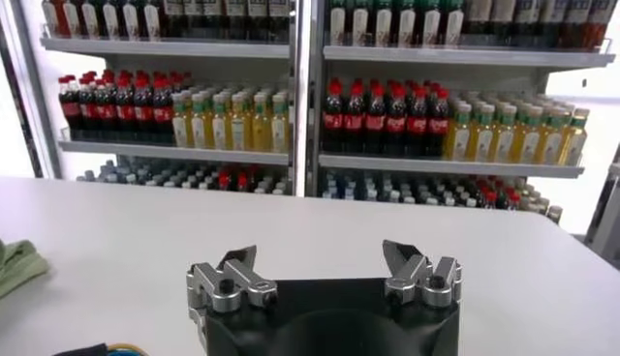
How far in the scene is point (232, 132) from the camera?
1.143m

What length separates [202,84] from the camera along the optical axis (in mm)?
1378

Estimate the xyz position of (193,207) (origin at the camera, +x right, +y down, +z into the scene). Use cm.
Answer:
(-21.2, 4.5, 56.3)

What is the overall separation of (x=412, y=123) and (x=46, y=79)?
2.020 meters

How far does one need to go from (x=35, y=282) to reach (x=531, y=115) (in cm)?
127.0

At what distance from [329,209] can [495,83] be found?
114.4 cm

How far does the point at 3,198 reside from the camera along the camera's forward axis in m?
0.571

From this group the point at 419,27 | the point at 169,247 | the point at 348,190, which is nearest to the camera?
the point at 169,247

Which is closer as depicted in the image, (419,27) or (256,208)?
(256,208)

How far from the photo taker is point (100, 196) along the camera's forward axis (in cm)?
59.0

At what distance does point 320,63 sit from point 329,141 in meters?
0.262

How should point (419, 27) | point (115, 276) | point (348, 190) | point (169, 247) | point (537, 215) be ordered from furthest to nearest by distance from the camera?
point (348, 190)
point (419, 27)
point (537, 215)
point (169, 247)
point (115, 276)

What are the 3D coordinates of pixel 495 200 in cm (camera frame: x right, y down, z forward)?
(63.6, 6.7, 111.8)

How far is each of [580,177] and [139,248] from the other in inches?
73.07

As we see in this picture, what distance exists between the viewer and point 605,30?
38.19 inches

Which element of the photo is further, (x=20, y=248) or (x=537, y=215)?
(x=537, y=215)

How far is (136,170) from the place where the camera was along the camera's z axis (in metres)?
1.321

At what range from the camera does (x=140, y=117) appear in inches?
45.22

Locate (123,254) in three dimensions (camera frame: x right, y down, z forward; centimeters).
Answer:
(-25.6, 9.8, 42.9)

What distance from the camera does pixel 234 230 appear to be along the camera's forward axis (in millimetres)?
495

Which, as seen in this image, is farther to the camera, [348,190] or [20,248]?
[348,190]

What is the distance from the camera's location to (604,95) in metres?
1.391

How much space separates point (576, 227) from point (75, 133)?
2.290 meters
